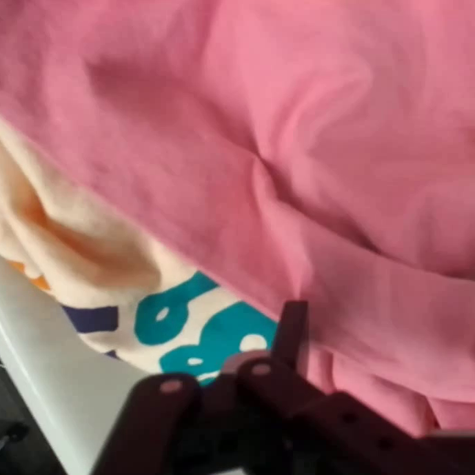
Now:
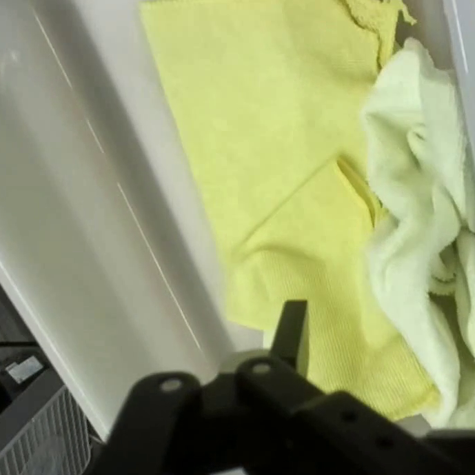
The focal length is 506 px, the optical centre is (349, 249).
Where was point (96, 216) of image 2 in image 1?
hidden
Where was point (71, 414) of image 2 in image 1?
out of view
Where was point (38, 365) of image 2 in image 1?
out of view
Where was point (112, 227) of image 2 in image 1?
hidden
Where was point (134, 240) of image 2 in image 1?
hidden
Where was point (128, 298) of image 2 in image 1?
hidden
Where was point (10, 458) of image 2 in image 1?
out of view
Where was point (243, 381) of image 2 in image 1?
on the gripper
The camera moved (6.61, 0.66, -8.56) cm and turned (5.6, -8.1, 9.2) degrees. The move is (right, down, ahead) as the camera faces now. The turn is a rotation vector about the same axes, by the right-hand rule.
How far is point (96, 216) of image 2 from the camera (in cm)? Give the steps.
Same point in image 1: hidden, so can't triangulate
Estimated depth ≈ 32.3 cm
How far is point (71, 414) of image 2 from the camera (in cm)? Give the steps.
Same point in image 1: out of view, so can't triangulate
Estimated depth ≈ 205.7 cm
